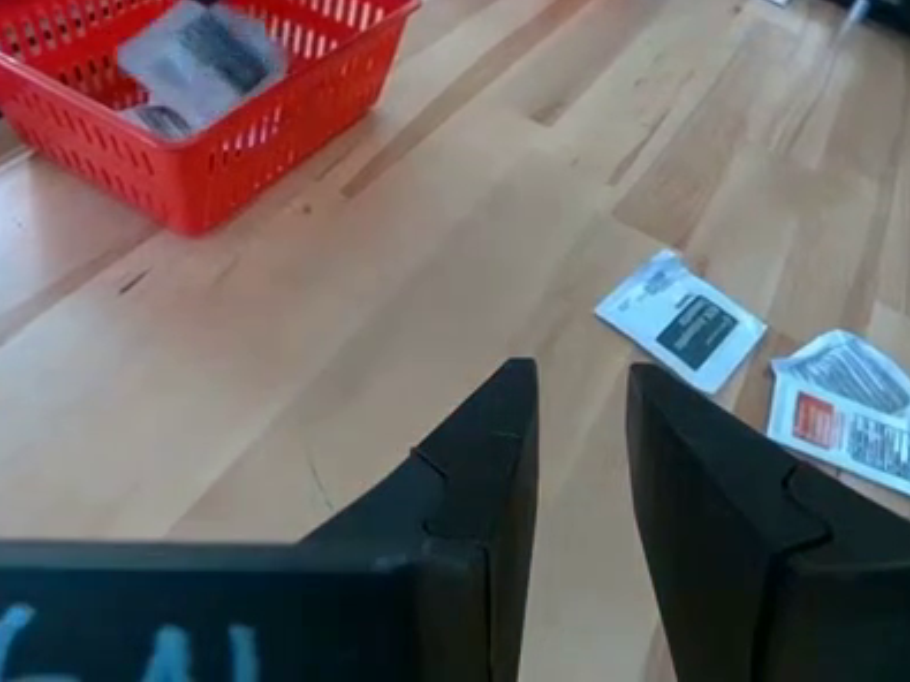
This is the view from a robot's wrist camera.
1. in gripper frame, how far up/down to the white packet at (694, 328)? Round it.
down by 7 centimetres
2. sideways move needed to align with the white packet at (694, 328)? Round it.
right by 6 centimetres
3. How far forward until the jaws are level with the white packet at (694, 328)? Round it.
about 19 centimetres
